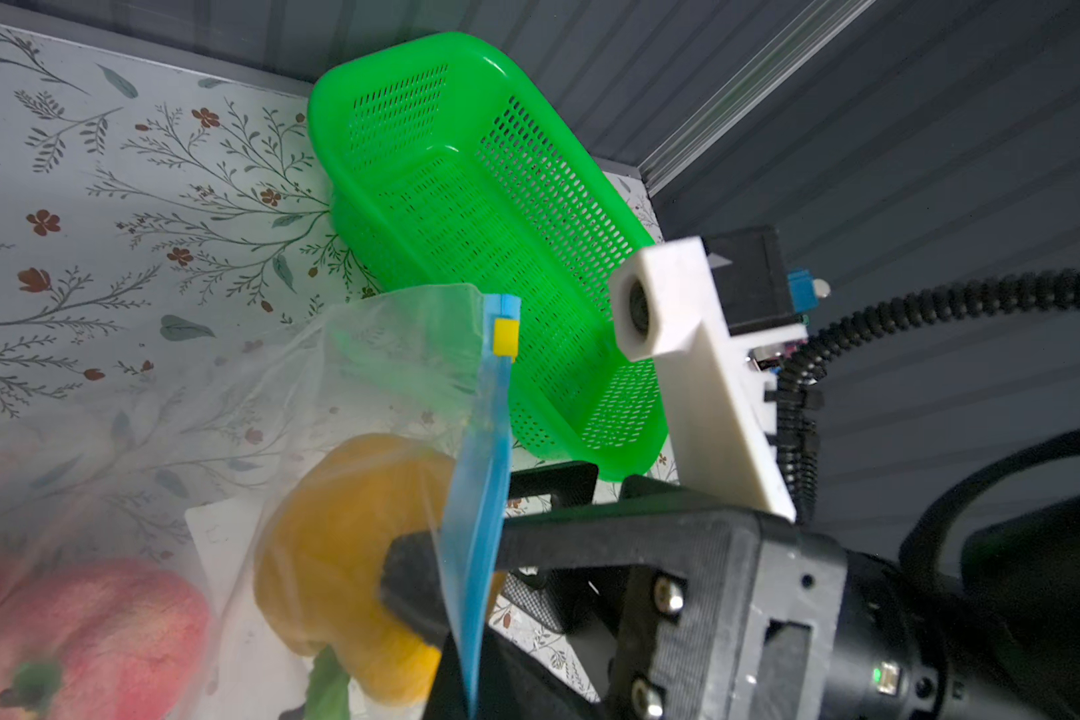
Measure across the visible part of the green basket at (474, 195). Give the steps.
Physical span ≈ 37.1 cm
Edges: (357, 59), (662, 444)
Span in the image = √((662 - 357)² + (444 - 59)²) = 491 px
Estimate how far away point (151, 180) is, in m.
0.33
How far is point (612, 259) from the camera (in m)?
0.49
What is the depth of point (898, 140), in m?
0.52
